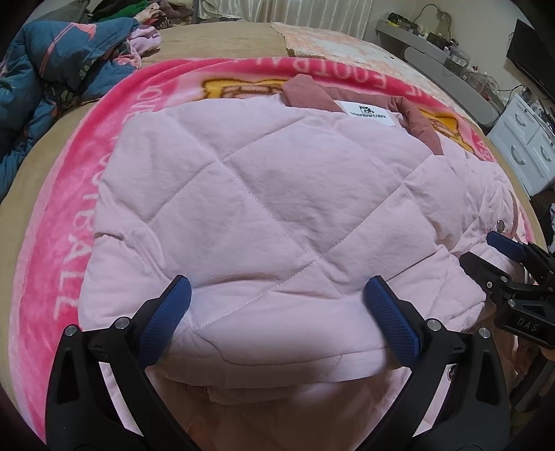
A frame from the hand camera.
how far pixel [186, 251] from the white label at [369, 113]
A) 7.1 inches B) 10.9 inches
B
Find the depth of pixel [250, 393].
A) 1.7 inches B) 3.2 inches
B
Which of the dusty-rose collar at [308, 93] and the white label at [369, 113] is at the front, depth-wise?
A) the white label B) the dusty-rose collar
B
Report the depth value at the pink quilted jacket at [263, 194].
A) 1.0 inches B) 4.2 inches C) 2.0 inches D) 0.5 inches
B
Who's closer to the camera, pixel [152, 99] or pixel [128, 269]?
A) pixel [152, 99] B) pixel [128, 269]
B
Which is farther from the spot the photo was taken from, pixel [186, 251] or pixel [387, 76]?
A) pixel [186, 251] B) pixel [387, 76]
B
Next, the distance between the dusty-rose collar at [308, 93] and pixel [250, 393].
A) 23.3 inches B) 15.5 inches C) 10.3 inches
C
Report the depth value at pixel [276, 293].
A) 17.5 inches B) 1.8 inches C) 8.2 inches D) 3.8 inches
D
